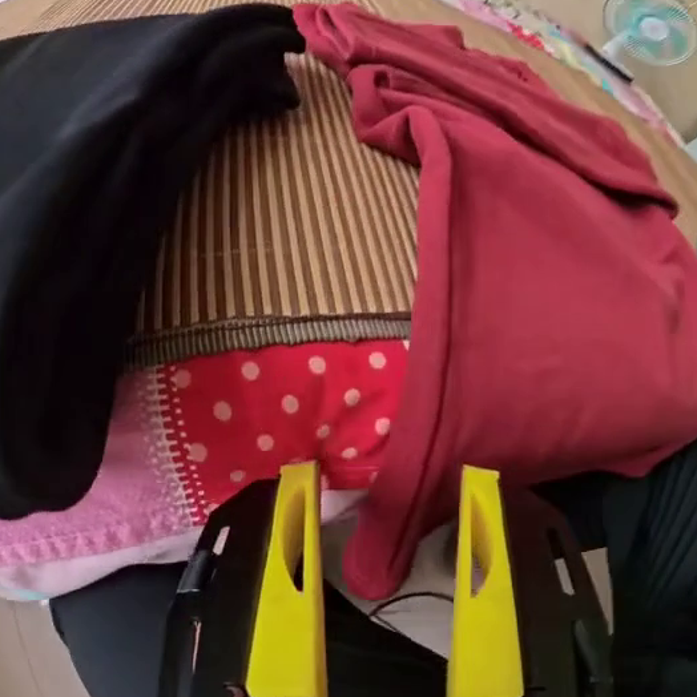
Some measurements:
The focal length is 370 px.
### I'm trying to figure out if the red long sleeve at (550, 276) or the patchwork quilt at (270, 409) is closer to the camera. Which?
The patchwork quilt

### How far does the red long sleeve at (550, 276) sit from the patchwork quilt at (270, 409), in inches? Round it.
7 in

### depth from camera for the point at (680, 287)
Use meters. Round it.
0.28 m

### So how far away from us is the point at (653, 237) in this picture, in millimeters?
301 mm

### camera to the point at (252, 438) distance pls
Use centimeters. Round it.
15 cm

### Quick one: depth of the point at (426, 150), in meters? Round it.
0.21 m

